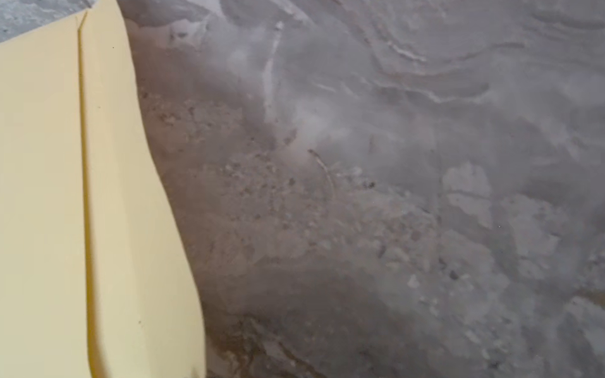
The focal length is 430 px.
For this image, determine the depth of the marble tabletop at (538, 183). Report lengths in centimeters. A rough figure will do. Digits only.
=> 13
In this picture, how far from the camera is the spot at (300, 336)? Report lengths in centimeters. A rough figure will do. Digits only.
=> 13
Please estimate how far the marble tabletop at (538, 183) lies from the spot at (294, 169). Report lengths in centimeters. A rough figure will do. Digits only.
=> 7
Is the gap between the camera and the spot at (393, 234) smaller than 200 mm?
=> yes
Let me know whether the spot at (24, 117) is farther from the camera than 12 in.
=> no
